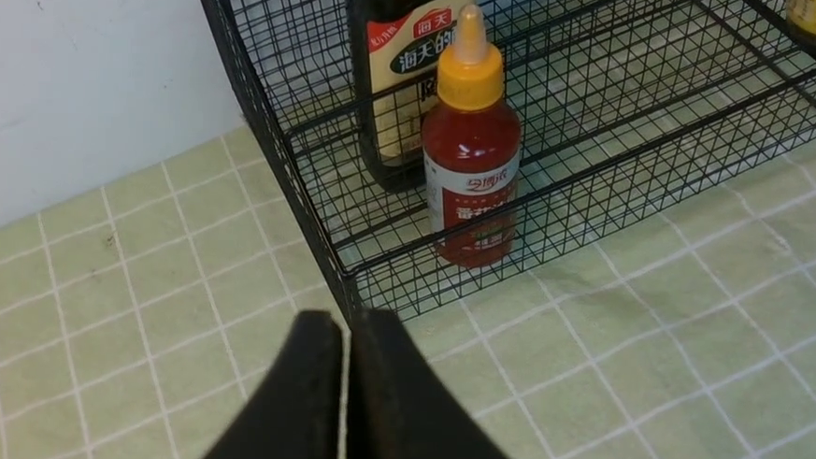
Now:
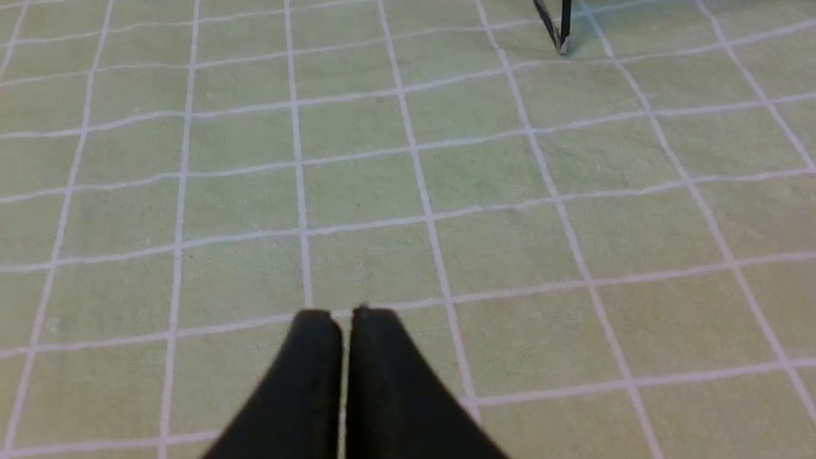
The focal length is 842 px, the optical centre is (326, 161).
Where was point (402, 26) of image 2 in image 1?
[246, 363]
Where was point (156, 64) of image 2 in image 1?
[57, 452]
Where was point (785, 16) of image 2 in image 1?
[520, 296]
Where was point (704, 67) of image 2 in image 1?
[471, 366]
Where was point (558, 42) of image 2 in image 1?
hidden
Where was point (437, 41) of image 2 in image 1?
hidden
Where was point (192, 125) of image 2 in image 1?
out of view
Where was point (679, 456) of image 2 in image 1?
out of view
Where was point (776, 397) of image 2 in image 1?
out of view
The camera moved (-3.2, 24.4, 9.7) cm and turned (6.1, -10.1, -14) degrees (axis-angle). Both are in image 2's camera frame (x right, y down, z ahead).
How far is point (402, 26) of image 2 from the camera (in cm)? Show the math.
In image 1: (246, 363)
Lens distortion: small
Corrected for the turn = (246, 363) rotated by (-6.1, 10.1, 14) degrees = (334, 450)
Parallax in y = 450 - 26 = 424 px
Pixels from centre = 450 - 161 = 289 px
Depth = (focal length * move down - pixels from centre * move ahead) / parallax = (842 * 24.4 - 289 * 9.7) / 424 = (20544.8 - 2803.3) / 424 = 17741.5 / 424 = 41.8 cm
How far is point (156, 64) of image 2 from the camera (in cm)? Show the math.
In image 1: (57, 452)
Lens distortion: small
Corrected for the turn = (57, 452) rotated by (-6.1, 10.1, 14) degrees = (133, 483)
Parallax in y = 483 - 64 = 419 px
Pixels from centre = 483 - 161 = 322 px
Depth = (focal length * move down - pixels from centre * move ahead) / parallax = (842 * 24.4 - 322 * 9.7) / 419 = (20544.8 - 3123.4) / 419 = 17421.4 / 419 = 41.6 cm
